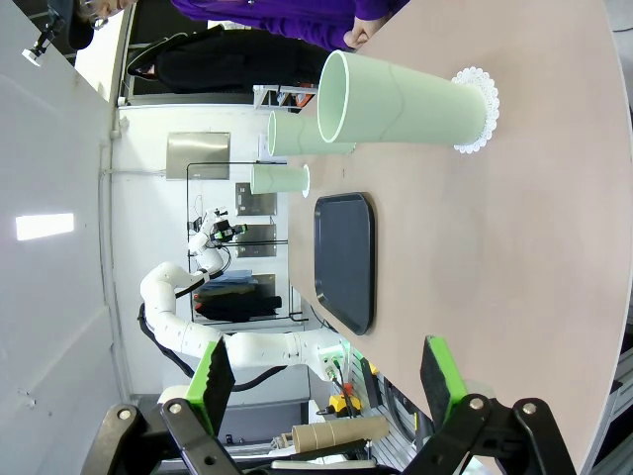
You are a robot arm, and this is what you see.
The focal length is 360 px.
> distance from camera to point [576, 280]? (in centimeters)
Approximately 23 cm.
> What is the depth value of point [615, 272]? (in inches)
About 8 in from the camera.
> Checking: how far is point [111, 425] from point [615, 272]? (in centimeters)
~30 cm
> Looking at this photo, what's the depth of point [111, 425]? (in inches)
Its depth is about 3 in.
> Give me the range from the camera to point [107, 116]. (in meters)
The camera is 3.70 m from point [107, 116].
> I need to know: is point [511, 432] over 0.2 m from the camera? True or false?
False
